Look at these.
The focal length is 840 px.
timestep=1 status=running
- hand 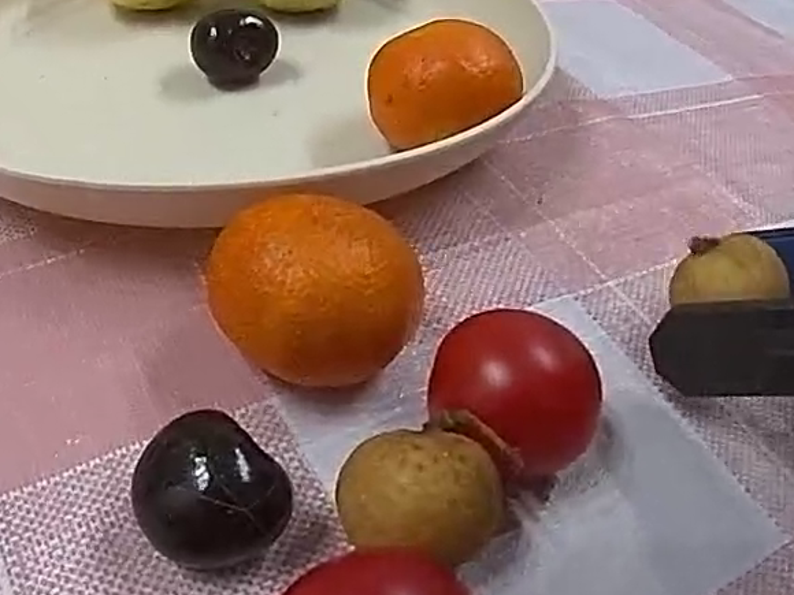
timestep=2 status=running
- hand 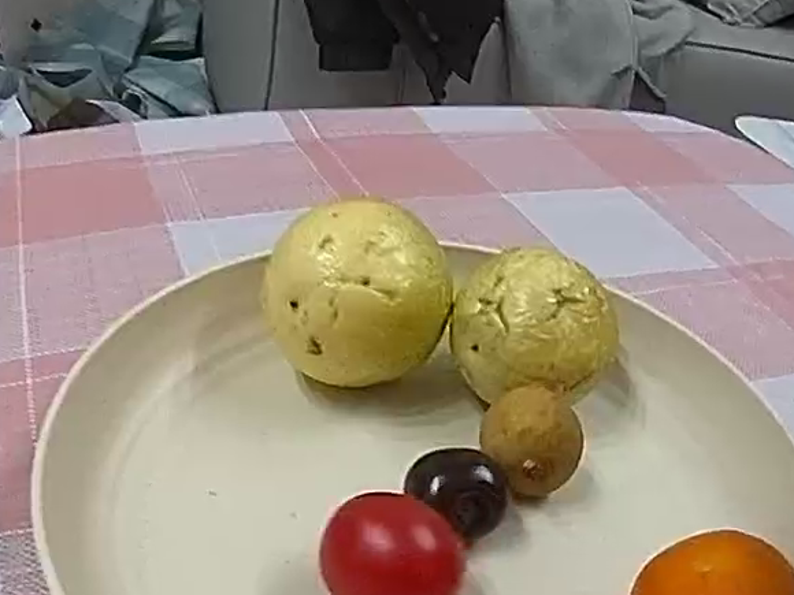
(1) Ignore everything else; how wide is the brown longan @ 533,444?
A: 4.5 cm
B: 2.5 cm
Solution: B: 2.5 cm
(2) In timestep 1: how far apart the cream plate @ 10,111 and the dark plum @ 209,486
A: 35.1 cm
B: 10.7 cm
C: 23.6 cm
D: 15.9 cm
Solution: D: 15.9 cm
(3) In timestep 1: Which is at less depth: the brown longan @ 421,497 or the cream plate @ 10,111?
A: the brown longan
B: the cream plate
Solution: A: the brown longan
